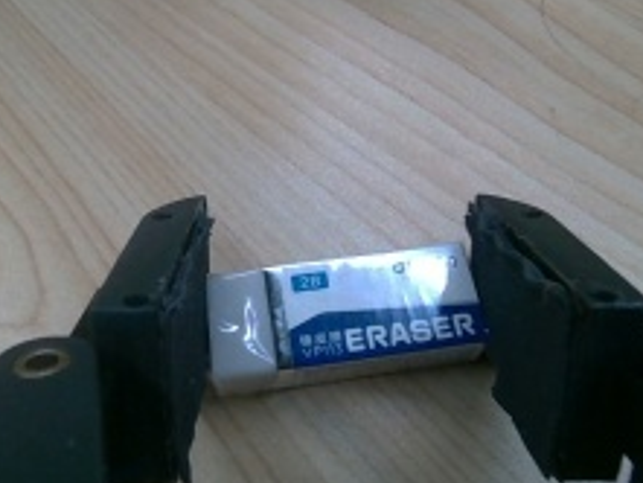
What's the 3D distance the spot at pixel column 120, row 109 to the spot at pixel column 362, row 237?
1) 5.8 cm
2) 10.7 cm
1) 5.8 cm
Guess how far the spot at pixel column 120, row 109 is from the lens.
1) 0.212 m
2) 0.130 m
2) 0.130 m
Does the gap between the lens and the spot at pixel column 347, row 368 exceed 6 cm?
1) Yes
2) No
1) Yes
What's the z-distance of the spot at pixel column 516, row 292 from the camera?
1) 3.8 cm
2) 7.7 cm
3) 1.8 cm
2) 7.7 cm
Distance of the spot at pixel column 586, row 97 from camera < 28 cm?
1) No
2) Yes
2) Yes
